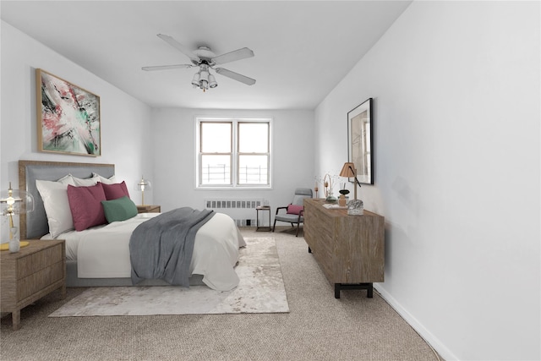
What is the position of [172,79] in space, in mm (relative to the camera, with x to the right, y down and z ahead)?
(-1503, -1535, 4617)

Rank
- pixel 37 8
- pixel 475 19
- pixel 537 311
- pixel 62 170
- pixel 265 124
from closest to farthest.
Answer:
pixel 537 311 < pixel 475 19 < pixel 37 8 < pixel 62 170 < pixel 265 124

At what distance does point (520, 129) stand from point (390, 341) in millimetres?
1664

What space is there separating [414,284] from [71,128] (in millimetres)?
4231

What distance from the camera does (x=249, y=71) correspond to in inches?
166

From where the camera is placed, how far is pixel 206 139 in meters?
6.93

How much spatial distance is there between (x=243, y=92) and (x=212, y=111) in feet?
5.46

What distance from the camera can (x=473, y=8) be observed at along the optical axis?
1.81 metres

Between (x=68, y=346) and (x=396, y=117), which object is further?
(x=396, y=117)

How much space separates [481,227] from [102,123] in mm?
4895

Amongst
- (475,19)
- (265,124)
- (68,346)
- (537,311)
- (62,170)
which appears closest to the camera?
(537,311)

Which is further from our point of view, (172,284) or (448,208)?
(172,284)

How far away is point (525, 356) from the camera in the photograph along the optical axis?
57.9 inches

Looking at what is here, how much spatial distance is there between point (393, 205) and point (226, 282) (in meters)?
1.88

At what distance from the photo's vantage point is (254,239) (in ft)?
17.9

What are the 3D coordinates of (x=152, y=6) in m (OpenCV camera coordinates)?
(-1.00, -1.47, 2.56)

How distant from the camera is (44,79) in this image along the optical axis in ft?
10.9

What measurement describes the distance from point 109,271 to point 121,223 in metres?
0.61

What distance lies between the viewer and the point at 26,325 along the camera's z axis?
2.48m

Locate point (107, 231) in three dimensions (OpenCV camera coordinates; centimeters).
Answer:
(-178, 55, 331)

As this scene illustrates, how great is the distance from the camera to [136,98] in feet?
19.0

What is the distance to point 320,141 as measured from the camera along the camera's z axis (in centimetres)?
618

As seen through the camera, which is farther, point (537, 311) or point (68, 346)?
point (68, 346)
